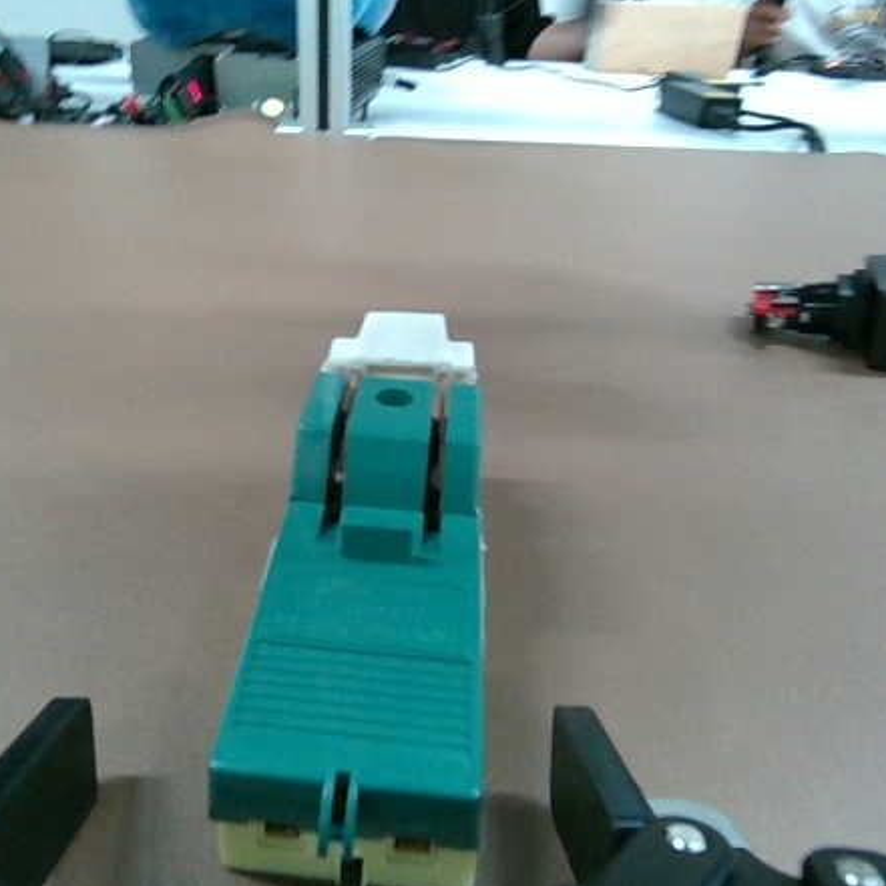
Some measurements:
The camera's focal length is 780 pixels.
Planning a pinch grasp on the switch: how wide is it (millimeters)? Close to 42 millimeters.
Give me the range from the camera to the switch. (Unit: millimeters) It's roughly 142 millimeters from the lens.
